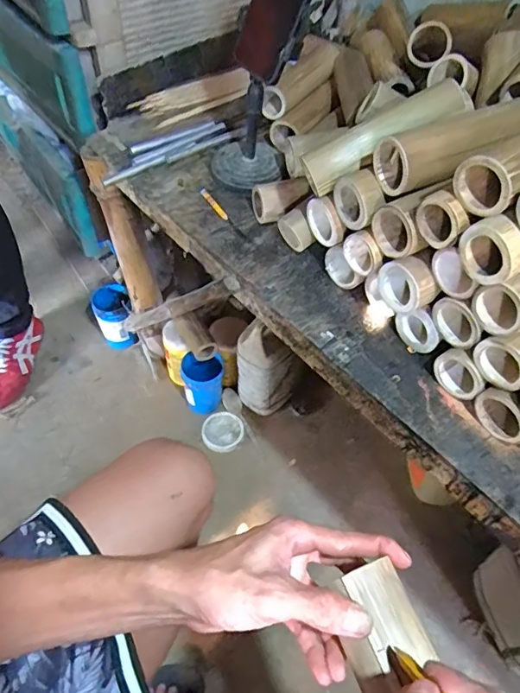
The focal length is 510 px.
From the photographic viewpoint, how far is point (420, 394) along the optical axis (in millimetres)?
538

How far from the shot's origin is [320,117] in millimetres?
792

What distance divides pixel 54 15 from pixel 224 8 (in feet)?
0.958

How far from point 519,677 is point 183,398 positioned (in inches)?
30.52

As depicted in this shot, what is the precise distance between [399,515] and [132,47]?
97.5 cm

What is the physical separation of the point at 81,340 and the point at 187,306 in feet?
2.012

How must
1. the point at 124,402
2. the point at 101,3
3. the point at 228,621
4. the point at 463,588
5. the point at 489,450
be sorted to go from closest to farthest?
1. the point at 228,621
2. the point at 489,450
3. the point at 101,3
4. the point at 463,588
5. the point at 124,402

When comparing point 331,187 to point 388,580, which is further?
point 331,187

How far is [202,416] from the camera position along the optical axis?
3.658 feet

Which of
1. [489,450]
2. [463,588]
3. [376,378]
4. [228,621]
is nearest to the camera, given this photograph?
[228,621]

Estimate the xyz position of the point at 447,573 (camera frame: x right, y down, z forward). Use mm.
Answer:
(339, 410, 922)

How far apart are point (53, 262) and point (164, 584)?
123.9cm

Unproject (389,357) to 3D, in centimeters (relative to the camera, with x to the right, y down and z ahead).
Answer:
(14.4, 1.2, 56.8)

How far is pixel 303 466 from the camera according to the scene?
3.526ft

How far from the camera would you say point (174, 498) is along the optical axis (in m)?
0.511

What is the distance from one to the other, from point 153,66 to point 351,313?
0.566 meters

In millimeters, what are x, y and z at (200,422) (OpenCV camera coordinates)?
(-128, 164, 1107)

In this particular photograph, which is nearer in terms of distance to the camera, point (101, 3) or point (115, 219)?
point (101, 3)

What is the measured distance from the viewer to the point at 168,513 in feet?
1.658

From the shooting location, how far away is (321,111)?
802 millimetres

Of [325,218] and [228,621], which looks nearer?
[228,621]

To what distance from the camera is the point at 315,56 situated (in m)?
0.813

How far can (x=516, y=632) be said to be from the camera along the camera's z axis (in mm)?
780
